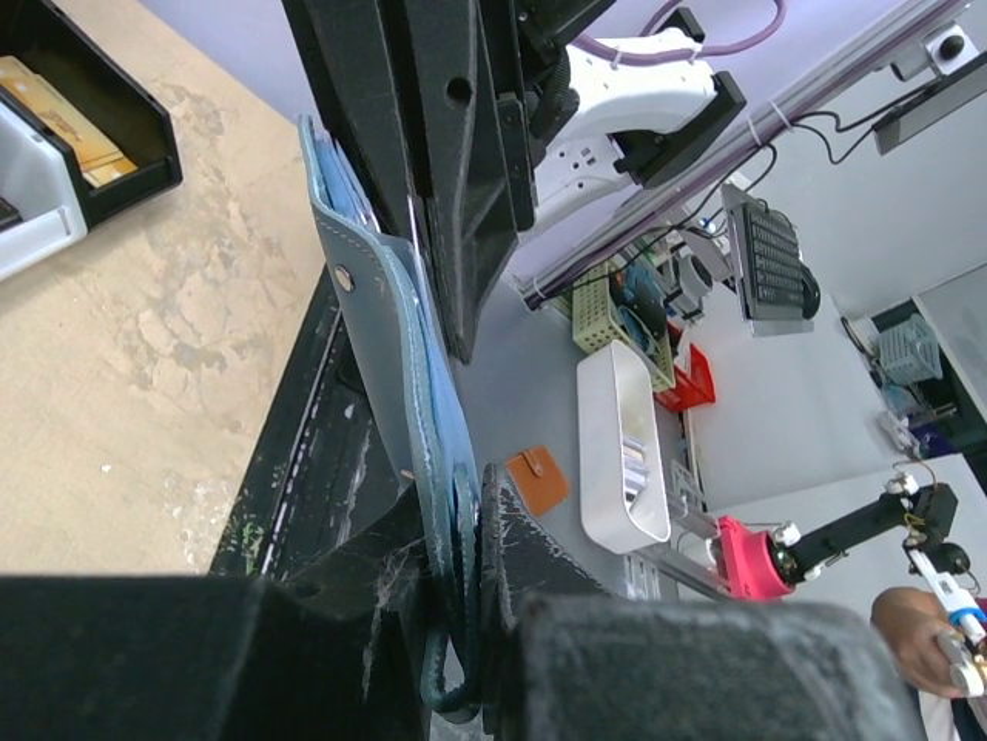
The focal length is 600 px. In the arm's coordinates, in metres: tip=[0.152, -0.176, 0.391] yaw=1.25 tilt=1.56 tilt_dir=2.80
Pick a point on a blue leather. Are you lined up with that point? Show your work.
Blue leather: pixel (389, 307)
Where the gripper would land, going straight down: (55, 726)
Gap right in the image ≈ -0.044 m (measured parallel to the ground, though from here the point appears right of the landing spot)
Gap up in the image ≈ 0.006 m
Image right, in the arm's axes = (cos(yaw), sin(yaw)) = (cos(1.25), sin(1.25)) = (0.315, 0.949)
Image up, in the arm's axes = (-sin(yaw), cos(yaw)) = (-0.949, 0.315)
Move = gap right * image right + gap up * image up = -0.044 * (0.315, 0.949) + 0.006 * (-0.949, 0.315) = (-0.020, -0.040) m
New position = tip + move = (0.152, -0.176) + (-0.020, -0.040) = (0.132, -0.216) m
Distance to move = sqrt((-0.020)^2 + (-0.040)^2) = 0.045 m
Lined up (within 0.02 m)? 0.045 >= 0.02, so no
